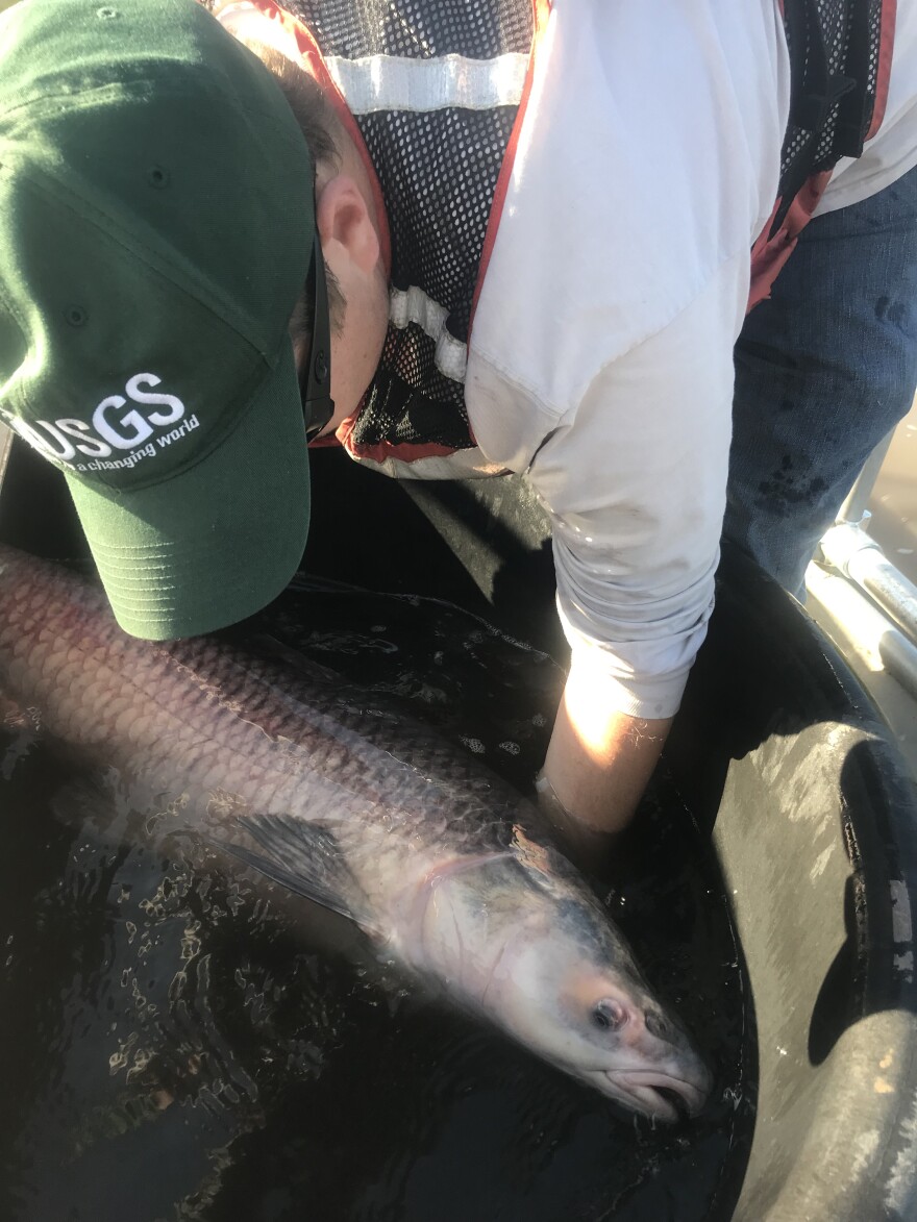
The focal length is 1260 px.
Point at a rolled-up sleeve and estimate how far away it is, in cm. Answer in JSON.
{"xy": [639, 497], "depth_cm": 83.1}
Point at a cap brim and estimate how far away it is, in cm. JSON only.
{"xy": [209, 523], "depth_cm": 83.2}
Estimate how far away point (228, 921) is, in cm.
113.0
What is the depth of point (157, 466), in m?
0.799
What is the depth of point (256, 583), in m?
0.866
